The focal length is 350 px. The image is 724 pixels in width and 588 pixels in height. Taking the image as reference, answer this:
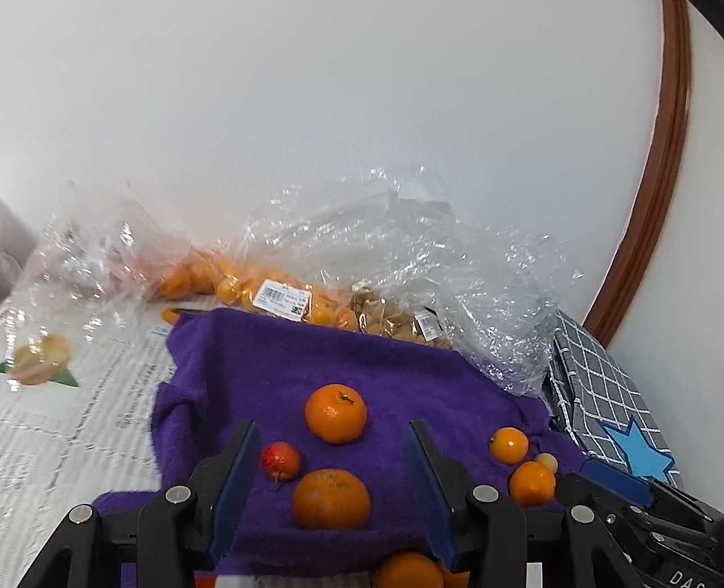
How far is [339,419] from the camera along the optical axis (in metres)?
0.213

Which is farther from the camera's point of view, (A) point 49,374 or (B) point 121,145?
(B) point 121,145

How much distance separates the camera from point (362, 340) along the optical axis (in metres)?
0.327

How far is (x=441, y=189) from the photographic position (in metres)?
0.473

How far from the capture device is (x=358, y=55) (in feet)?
1.207

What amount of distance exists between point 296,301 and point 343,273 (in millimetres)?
79

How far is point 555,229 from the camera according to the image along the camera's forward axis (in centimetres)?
54.0

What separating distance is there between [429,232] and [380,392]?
22.8cm

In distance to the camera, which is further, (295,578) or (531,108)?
(531,108)

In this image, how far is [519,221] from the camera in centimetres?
52.1

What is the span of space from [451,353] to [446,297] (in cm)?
7.5

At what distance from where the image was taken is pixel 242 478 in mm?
81

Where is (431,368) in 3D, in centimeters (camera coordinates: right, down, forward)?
(7.4, 7.7, 35.0)

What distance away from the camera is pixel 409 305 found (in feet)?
1.332

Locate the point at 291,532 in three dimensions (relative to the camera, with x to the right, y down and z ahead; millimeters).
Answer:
(-29, 103, 121)

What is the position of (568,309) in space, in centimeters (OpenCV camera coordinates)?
(43.5, 1.9, 63.0)

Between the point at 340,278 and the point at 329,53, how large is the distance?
11.74 inches

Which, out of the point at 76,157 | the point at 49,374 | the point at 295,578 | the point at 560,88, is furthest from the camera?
the point at 560,88

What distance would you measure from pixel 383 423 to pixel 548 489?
147mm

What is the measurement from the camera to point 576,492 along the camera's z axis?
0.426 feet

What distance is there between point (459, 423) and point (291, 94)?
0.418 meters

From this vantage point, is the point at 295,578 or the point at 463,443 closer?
the point at 295,578

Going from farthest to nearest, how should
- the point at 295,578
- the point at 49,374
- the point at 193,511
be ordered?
the point at 49,374, the point at 295,578, the point at 193,511
